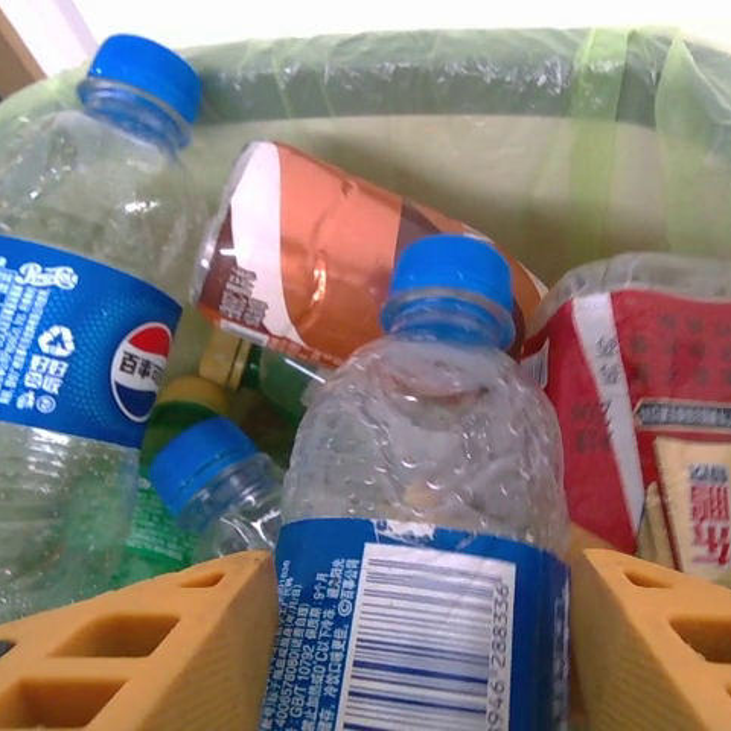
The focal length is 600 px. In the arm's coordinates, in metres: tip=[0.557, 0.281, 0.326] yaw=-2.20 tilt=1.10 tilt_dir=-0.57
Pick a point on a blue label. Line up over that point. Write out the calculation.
Blue label: pixel (425, 625)
Where the gripper would land: (425, 578)
Error right in the image ~ 0.001 m
Error up in the image ~ -0.008 m
Image right, in the arm's axes = (cos(yaw), sin(yaw)) = (cos(-2.20), sin(-2.20)) = (-0.589, -0.808)
Image up, in the arm's axes = (-sin(yaw), cos(yaw)) = (0.808, -0.589)
Move = error right * image right + error up * image up = 0.001 * (-0.589, -0.808) + (-0.008) * (0.808, -0.589) = (-0.007, 0.004) m
Goal = tip + move = (0.557, 0.281) + (-0.007, 0.004) = (0.550, 0.285) m
Distance to move = sqrt((-0.007)**2 + 0.004**2) = 0.008 m
Lined up before moving (within 0.02 m)? 0.008 < 0.02, so yes
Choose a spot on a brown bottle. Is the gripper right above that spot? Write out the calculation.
Brown bottle: pixel (335, 252)
Where the gripper would land: (425, 578)
Error right in the image ~ -0.025 m
Error up in the image ~ 0.086 m
Image right, in the arm's axes = (cos(yaw), sin(yaw)) = (cos(-2.20), sin(-2.20)) = (-0.589, -0.808)
Image up, in the arm's axes = (-sin(yaw), cos(yaw)) = (0.808, -0.589)
Move = error right * image right + error up * image up = -0.025 * (-0.589, -0.808) + 0.086 * (0.808, -0.589) = (0.084, -0.030) m
Goal = tip + move = (0.557, 0.281) + (0.084, -0.030) = (0.641, 0.251) m
Distance to move = sqrt(0.084**2 + (-0.030)**2) = 0.089 m
Lined up (within 0.02 m)? 0.089 >= 0.02, so no
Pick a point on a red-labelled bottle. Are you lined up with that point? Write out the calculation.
Red-labelled bottle: pixel (669, 411)
Where the gripper would land: (425, 578)
Error right in the image ~ 0.047 m
Error up in the image ~ 0.034 m
Image right, in the arm's axes = (cos(yaw), sin(yaw)) = (cos(-2.20), sin(-2.20)) = (-0.589, -0.808)
Image up, in the arm's axes = (-sin(yaw), cos(yaw)) = (0.808, -0.589)
Move = error right * image right + error up * image up = 0.047 * (-0.589, -0.808) + 0.034 * (0.808, -0.589) = (0.000, -0.058) m
Goal = tip + move = (0.557, 0.281) + (0.000, -0.058) = (0.557, 0.223) m
Distance to move = sqrt(0.000**2 + (-0.058)**2) = 0.058 m
Lined up (within 0.02 m)? 0.058 >= 0.02, so no
